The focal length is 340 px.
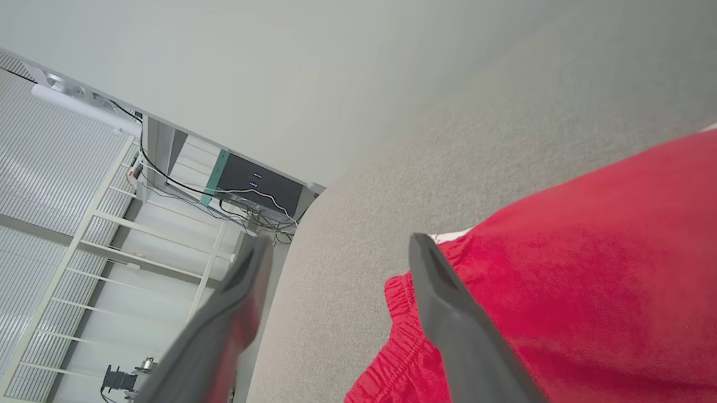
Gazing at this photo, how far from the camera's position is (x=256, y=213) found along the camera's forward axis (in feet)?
5.921

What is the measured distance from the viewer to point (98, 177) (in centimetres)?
214.9

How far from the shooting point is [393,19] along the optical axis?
1.882 feet

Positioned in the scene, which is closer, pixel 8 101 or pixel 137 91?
pixel 137 91

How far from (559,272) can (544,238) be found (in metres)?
0.014

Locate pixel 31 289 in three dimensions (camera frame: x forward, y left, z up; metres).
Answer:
(1.900, 2.010, -0.542)

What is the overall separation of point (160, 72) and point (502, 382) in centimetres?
93.9

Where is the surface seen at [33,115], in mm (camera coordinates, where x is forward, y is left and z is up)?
(2033, 2091, 562)

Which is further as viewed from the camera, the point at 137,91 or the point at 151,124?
the point at 151,124

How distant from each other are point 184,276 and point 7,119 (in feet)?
4.840

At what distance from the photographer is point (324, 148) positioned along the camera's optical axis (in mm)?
947

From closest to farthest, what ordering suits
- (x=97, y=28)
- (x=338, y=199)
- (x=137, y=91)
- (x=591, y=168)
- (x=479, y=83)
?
(x=591, y=168) < (x=479, y=83) < (x=338, y=199) < (x=97, y=28) < (x=137, y=91)

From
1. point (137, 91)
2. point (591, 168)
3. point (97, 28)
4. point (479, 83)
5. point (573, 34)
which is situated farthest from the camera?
point (137, 91)

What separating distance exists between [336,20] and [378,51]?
92mm

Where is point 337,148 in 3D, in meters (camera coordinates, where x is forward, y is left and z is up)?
(0.936, 0.060, 0.142)

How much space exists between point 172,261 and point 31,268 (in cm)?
80.8

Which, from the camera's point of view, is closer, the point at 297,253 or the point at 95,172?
the point at 297,253

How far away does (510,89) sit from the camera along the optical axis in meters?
0.265

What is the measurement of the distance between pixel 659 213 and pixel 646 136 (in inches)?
2.52

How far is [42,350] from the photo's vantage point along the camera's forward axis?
187.0cm

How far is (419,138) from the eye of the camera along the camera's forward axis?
363 mm

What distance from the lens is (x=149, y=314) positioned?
215.9 cm

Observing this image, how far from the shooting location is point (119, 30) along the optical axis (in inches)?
26.99
